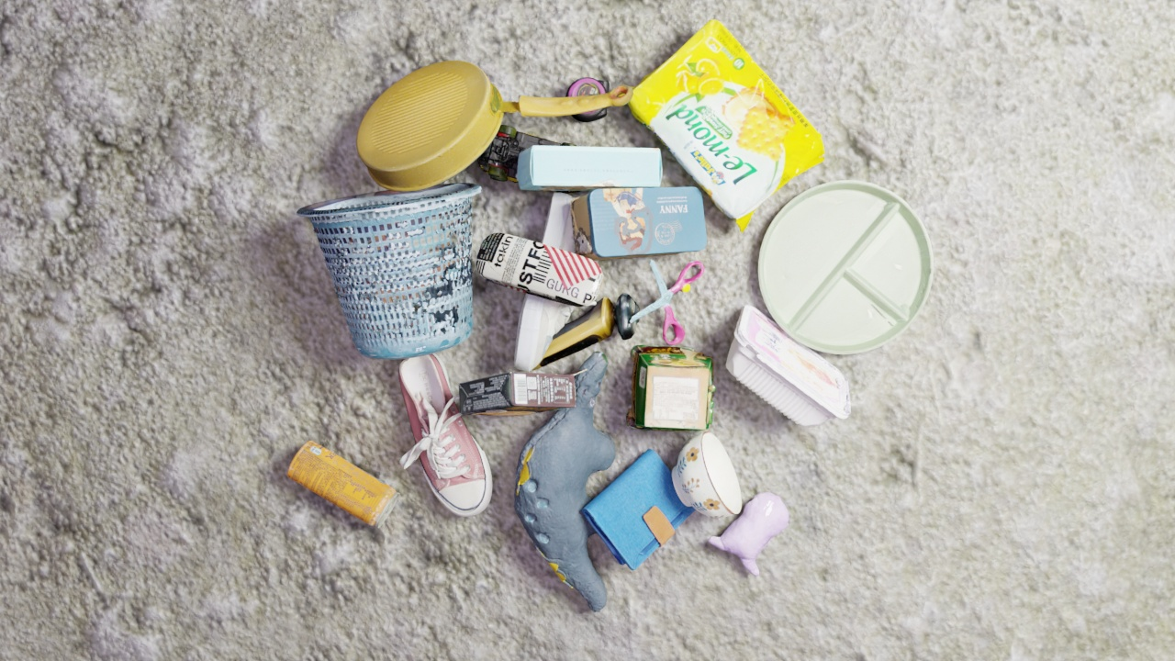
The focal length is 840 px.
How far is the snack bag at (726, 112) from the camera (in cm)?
109.7
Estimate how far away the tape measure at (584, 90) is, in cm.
111.9
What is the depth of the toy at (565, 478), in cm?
112.2
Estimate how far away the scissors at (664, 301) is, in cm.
111.8
